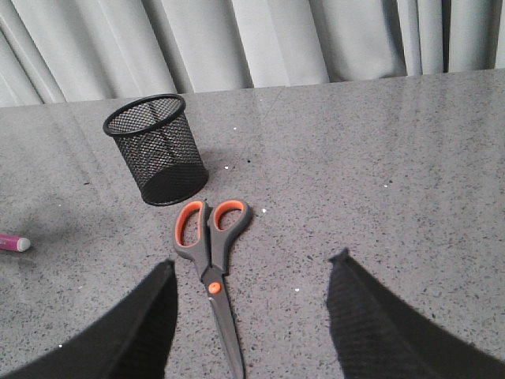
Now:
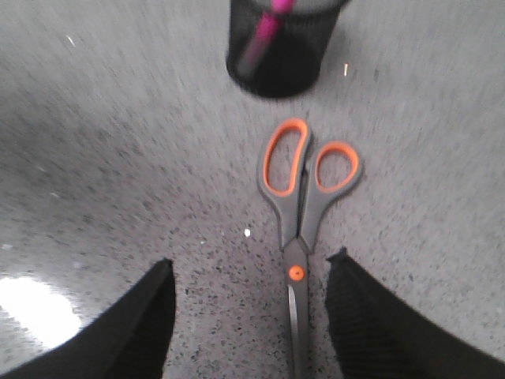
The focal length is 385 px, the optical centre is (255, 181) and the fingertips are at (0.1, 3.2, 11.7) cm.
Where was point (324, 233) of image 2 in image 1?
[234, 259]
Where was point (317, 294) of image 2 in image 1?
[238, 298]
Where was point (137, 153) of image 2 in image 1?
[84, 272]
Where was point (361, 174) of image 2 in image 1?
[251, 213]
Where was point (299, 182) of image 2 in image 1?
[205, 234]
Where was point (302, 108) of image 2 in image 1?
[201, 198]
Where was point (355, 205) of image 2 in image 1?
[253, 233]
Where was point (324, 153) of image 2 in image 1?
[220, 212]
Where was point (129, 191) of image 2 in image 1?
[79, 296]
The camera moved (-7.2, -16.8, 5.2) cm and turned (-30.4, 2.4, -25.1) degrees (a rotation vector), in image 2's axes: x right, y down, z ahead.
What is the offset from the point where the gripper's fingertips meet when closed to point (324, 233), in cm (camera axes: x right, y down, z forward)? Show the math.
Match in image 1: (234, 259)
Lens distortion: small
Without the rotation = (234, 259) rotated by (30.4, -2.4, 25.1) degrees = (231, 34)
Shift in y = 34 - 233 = -199 px
Pixels from centre = 34 - 181 = -147 px
Depth = (focal length * move down - pixels from centre * move ahead) / shift = (385 * (-16.8) - (-147) * 5.2) / (-199) = (-6468 - (-764.4)) / (-199) = -5703.6 / (-199) = 28.7 cm
Right of the camera = (x - centre x) * depth / focal length = (324 - 255) * 28.7 / 385 = 5.1 cm
Down from the camera = (y - centre y) * depth / focal length = (233 - 181) * 28.7 / 385 = 3.9 cm
From the fingertips = (right, down, depth) - fingertips = (5.1, 3.9, 28.7) - (0.1, 3.2, 11.7) = (5.0, 0.7, 17.0) cm
If I closed now, would that point be between the fingertips? no
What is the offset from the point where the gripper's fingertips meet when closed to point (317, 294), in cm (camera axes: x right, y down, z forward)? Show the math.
Match in image 1: (238, 298)
Lens distortion: small
Without the rotation = (238, 298) rotated by (30.4, -2.4, 25.1) degrees = (219, 73)
Shift in y = 73 - 294 = -221 px
Pixels from centre = 73 - 181 = -108 px
Depth = (focal length * move down - pixels from centre * move ahead) / shift = (385 * (-16.8) - (-108) * 5.2) / (-221) = (-6468 - (-561.6)) / (-221) = -5906.4 / (-221) = 26.7 cm
Right of the camera = (x - centre x) * depth / focal length = (317 - 255) * 26.7 / 385 = 4.3 cm
Down from the camera = (y - centre y) * depth / focal length = (294 - 181) * 26.7 / 385 = 7.8 cm
From the fingertips = (right, down, depth) - fingertips = (4.3, 7.8, 26.7) - (0.1, 3.2, 11.7) = (4.2, 4.6, 15.0) cm
If I closed now, would that point be between the fingertips? no
